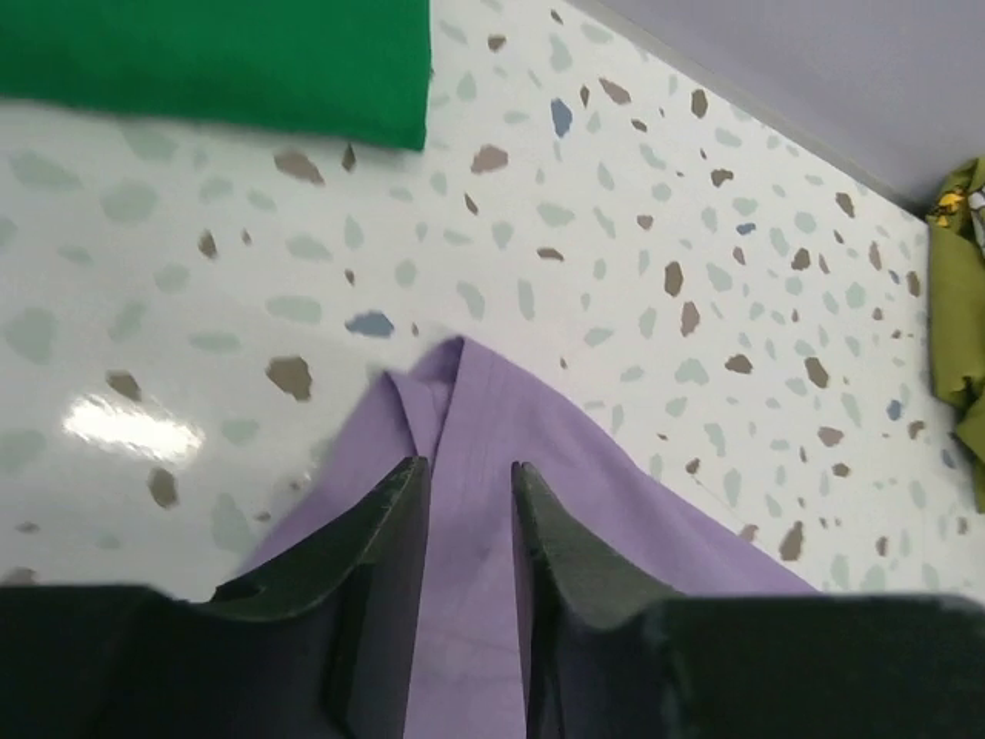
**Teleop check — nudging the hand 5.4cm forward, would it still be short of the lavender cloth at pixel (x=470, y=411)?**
yes

